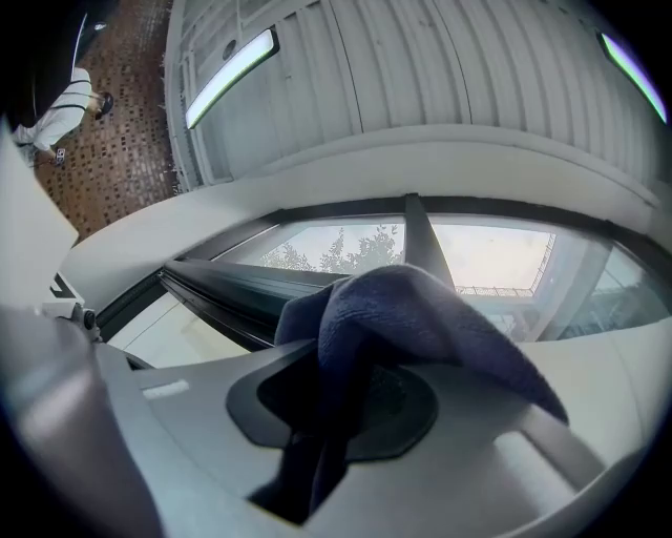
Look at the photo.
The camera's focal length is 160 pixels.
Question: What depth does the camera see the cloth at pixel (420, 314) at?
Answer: Depth: 7.1 centimetres.

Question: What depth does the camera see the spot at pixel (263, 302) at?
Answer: Depth: 17.9 centimetres.

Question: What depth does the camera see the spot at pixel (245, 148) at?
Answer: Depth: 126.9 centimetres.

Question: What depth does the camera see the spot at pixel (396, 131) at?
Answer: Depth: 70.3 centimetres.

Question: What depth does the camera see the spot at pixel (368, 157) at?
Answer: Depth: 77.4 centimetres.

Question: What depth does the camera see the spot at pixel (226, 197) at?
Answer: Depth: 79.2 centimetres.

